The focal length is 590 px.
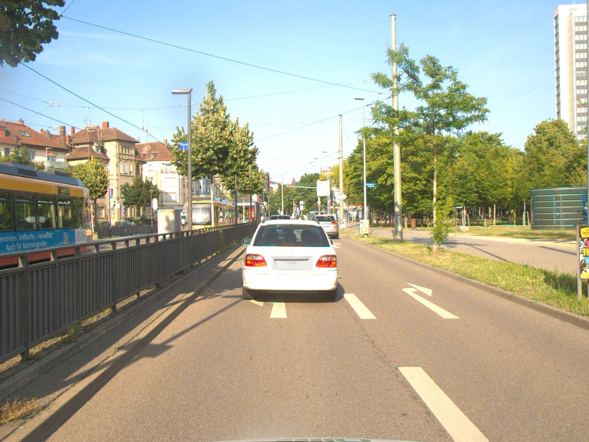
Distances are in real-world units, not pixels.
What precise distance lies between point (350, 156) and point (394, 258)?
53971 millimetres

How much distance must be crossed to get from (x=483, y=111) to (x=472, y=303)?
11562 mm

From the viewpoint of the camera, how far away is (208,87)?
25.1 metres

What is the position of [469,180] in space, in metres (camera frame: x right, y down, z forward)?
(17.43, -3.84, 59.24)

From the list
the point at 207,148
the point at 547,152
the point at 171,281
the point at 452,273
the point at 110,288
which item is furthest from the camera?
the point at 547,152

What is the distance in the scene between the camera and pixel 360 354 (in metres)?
6.85

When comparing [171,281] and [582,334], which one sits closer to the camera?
[582,334]

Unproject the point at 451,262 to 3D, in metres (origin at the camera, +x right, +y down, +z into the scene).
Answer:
(4.71, 1.18, 17.82)

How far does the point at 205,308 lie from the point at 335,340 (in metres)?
3.28

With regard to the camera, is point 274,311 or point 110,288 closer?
point 110,288

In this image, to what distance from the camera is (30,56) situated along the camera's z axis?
6.78 meters

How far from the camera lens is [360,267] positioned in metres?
18.2

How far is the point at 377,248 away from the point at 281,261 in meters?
17.9

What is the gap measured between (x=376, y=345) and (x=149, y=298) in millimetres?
4149

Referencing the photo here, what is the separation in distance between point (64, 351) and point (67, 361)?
163 mm

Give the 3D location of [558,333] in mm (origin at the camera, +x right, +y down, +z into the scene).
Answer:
(3603, 1459, 8149)

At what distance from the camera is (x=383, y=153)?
191 ft

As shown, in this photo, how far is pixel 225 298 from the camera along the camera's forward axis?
1145cm

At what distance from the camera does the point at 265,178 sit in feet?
145

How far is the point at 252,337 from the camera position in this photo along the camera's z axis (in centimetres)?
788

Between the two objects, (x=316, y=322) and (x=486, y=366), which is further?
(x=316, y=322)

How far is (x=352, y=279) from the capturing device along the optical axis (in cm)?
1488

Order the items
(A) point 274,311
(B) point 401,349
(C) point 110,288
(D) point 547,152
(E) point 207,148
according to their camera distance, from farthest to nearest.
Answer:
1. (D) point 547,152
2. (E) point 207,148
3. (A) point 274,311
4. (C) point 110,288
5. (B) point 401,349
